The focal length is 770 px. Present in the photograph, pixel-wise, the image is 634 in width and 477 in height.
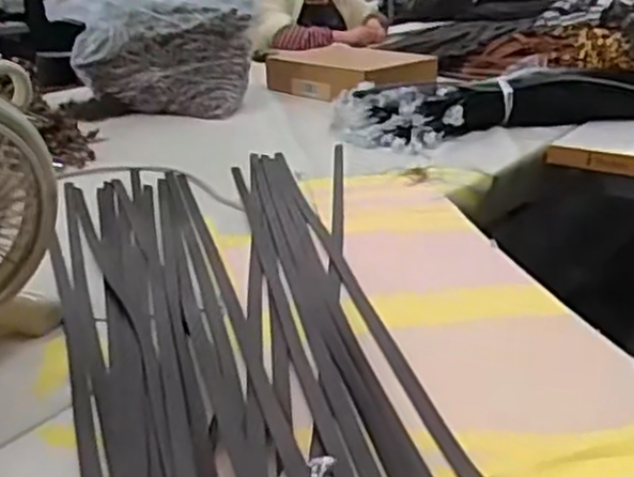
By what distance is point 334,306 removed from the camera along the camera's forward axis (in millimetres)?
789

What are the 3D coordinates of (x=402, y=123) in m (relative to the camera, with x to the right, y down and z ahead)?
(0.161, -0.216, 1.442)

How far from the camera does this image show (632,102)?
154.2cm

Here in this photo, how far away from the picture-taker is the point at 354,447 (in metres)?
0.573

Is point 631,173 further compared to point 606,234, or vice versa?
point 606,234

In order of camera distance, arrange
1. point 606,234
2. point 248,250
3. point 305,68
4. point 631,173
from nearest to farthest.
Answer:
point 248,250 < point 631,173 < point 305,68 < point 606,234

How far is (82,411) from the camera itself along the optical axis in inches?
25.20

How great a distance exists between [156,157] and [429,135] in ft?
1.666

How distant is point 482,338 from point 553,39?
1.464 m

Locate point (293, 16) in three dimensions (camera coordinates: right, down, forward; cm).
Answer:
(-8.6, -81.4, 280.0)

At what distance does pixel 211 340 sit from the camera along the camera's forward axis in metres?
0.733

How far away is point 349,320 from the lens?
763mm

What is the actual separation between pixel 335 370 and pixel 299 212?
0.435 m

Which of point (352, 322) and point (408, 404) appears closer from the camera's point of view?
point (408, 404)

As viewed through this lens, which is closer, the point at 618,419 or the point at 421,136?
the point at 618,419

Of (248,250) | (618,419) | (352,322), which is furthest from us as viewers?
(248,250)

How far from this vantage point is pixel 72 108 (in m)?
1.929

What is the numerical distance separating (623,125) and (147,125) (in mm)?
996

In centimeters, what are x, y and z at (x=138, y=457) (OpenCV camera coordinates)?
(-13.2, 16.2, 56.7)

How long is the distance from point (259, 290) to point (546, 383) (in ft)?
1.058

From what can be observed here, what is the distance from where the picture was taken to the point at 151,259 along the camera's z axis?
3.137 feet

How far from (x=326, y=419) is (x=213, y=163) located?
83.6cm

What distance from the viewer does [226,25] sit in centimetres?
179.8
